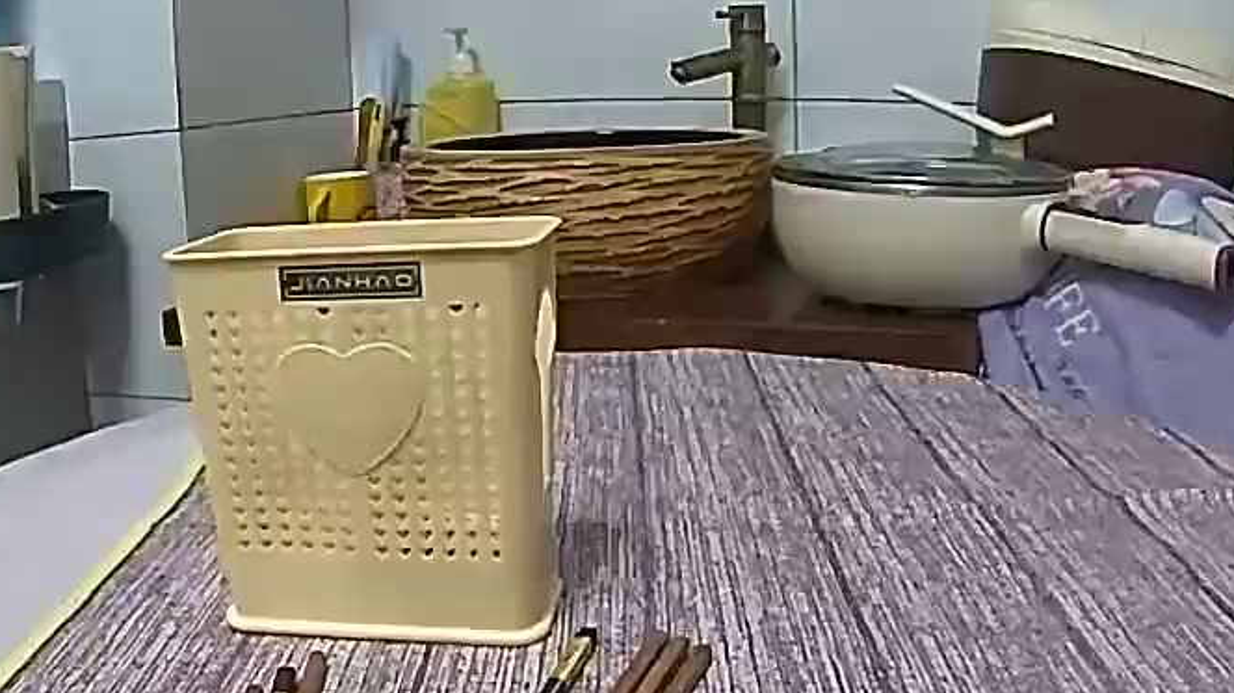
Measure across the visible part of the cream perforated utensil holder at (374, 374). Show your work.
Physical size ≈ 13.7 cm
Opposite edges: (197, 429), (551, 429)
Apparent size = 551 - 197 = 354 px
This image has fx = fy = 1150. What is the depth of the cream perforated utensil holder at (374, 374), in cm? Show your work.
Depth = focal length · physical size / apparent size = 1150 · 13.7 / 354 = 44.5 cm
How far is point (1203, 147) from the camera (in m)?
1.01
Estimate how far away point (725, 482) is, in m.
0.59
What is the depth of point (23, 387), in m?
1.16
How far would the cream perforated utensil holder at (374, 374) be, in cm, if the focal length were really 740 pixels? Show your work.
Depth = focal length · physical size / apparent size = 740 · 13.7 / 354 = 28.6 cm
